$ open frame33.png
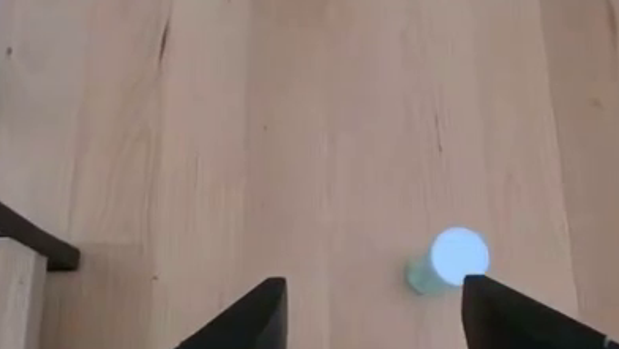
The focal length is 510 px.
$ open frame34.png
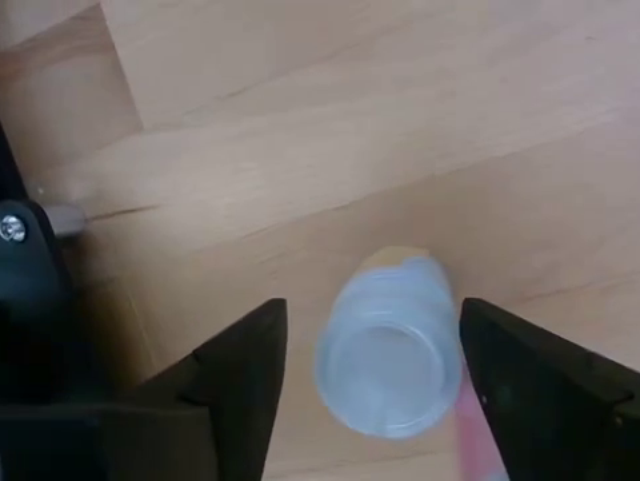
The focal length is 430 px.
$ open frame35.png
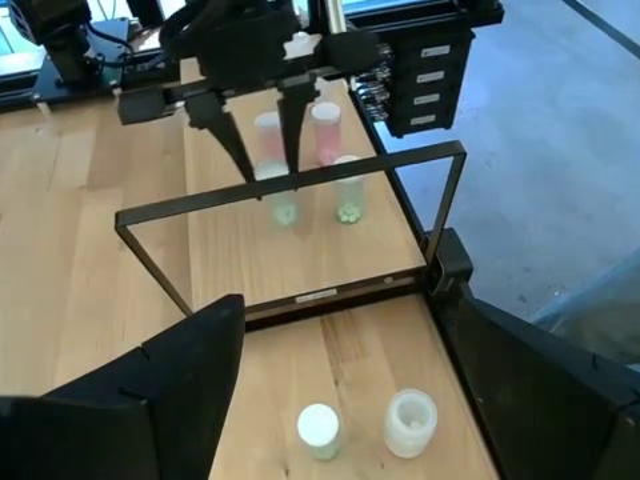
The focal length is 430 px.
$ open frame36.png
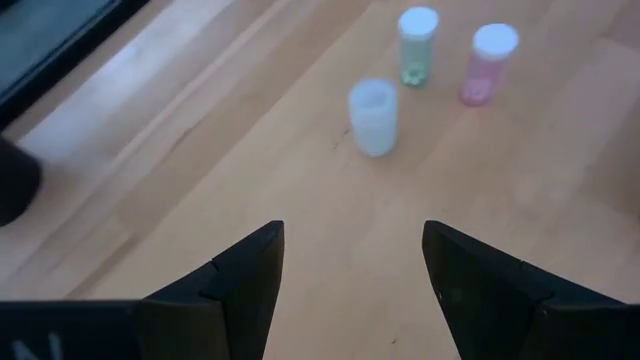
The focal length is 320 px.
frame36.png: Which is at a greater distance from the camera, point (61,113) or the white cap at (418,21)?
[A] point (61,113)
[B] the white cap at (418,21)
A
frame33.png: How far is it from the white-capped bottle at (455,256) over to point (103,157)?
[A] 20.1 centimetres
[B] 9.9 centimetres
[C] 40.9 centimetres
A
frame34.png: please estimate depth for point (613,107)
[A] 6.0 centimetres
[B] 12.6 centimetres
B
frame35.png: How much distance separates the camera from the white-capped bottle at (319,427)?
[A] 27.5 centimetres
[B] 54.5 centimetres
A
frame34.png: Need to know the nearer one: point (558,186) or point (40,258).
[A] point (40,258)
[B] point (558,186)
B
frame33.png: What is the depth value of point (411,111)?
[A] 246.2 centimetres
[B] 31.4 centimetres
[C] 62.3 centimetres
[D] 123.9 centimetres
B
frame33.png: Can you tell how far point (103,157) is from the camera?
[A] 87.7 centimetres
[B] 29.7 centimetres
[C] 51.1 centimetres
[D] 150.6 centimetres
B
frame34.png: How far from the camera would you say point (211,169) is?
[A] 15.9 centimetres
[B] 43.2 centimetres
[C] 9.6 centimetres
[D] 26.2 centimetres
A
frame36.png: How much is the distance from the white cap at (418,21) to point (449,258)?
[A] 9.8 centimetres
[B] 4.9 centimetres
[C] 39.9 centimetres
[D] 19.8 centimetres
D
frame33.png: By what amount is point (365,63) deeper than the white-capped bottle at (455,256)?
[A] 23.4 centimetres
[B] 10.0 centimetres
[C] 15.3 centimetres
B
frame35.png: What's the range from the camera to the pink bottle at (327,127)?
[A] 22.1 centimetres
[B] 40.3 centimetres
B
